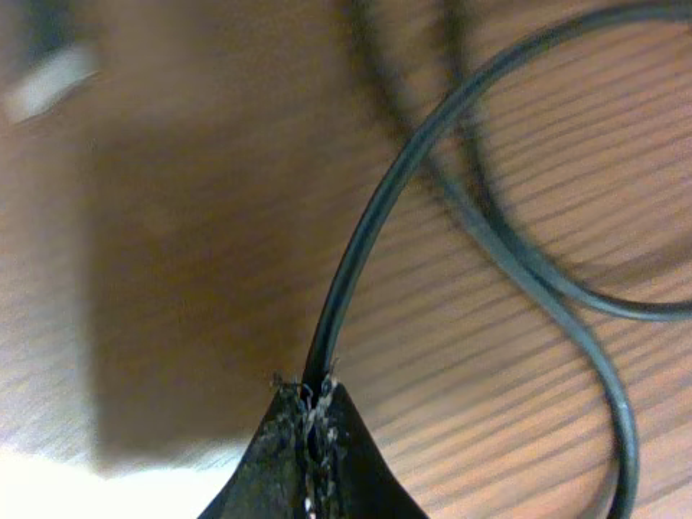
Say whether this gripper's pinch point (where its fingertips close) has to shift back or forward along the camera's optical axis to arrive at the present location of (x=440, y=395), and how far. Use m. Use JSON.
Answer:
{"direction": "forward", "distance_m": 0.025}

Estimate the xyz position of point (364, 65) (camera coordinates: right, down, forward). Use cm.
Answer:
(0.4, -4.4, 10.7)

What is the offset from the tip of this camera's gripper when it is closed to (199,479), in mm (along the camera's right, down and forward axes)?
(-24, 16, 10)

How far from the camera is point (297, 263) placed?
106 mm

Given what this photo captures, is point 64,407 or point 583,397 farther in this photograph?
point 583,397

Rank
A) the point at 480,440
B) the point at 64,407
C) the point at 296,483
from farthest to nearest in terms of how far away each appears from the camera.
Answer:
the point at 480,440, the point at 64,407, the point at 296,483

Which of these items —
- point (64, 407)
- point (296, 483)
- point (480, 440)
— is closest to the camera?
point (296, 483)

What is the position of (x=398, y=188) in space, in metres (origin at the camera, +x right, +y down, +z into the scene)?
(0.012, -0.016, 0.108)

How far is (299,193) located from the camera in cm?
10.5

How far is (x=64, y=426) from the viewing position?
0.095 metres

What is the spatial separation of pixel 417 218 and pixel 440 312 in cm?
2.4

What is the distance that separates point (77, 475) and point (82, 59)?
8.9cm

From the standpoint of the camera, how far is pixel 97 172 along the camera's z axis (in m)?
0.093

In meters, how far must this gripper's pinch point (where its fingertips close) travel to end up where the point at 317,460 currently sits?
0.025

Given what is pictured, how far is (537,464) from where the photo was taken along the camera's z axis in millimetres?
129

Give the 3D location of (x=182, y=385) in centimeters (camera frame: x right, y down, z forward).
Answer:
(-3.7, 2.8, 10.1)

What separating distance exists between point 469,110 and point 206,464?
103mm

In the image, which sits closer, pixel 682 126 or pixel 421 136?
pixel 421 136

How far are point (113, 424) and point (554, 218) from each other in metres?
0.116

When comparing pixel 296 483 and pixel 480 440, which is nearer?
pixel 296 483

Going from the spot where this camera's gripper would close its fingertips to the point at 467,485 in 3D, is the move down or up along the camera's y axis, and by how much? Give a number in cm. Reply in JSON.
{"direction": "down", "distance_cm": 2.4}

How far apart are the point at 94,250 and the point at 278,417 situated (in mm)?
53

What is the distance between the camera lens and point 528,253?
0.398ft

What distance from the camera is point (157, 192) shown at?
0.097 metres

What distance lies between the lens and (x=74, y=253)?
3.66 inches

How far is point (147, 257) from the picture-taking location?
97 mm

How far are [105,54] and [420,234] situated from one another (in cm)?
7.9
